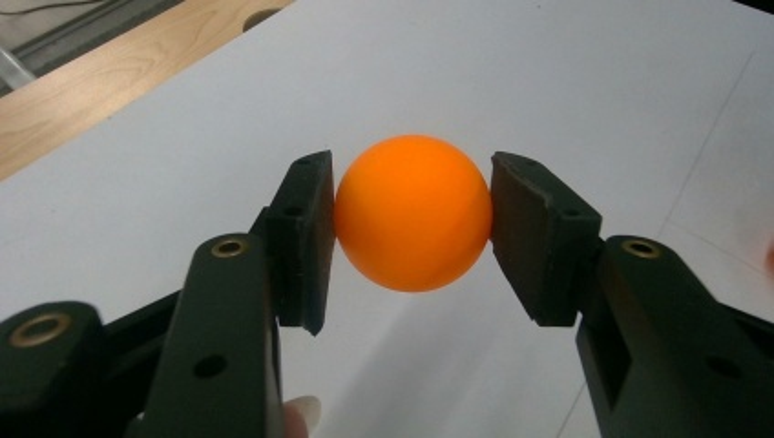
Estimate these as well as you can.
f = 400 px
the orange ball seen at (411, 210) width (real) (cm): 4.1
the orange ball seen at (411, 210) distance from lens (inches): 3.6
